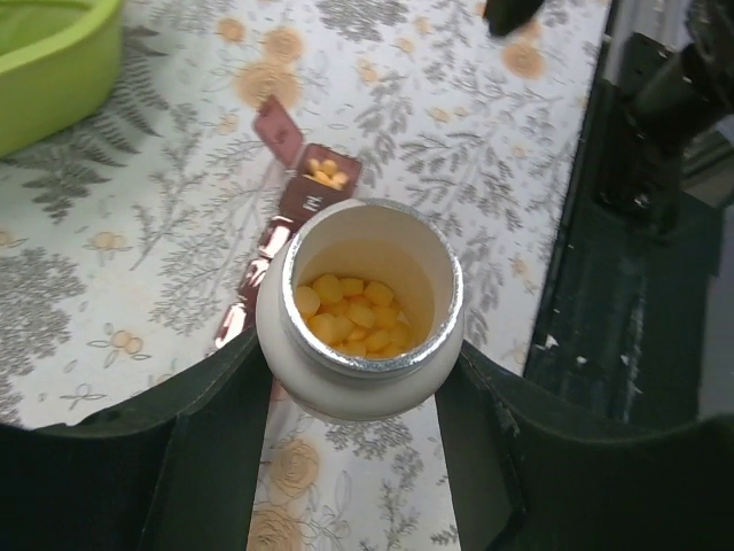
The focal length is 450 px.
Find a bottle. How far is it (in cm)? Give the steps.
Location: (373, 240)
Edge pixels: (360, 199), (360, 420)
Size in pixels = 420 - 199 = 221 px
Actual size: about 4.9 cm
Depth = focal length * actual size / size in pixels = 450 * 4.9 / 221 = 10.0 cm
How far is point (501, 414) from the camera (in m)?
0.077
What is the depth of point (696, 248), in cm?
35.5
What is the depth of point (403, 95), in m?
0.342
